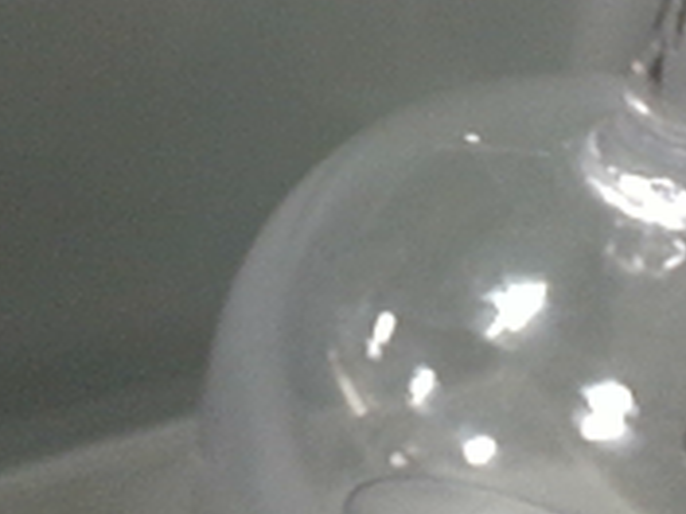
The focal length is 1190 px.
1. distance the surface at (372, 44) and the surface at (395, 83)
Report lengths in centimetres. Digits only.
0.9
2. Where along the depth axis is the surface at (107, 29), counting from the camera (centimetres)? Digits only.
15.7
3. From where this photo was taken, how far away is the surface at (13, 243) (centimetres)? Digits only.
17.1
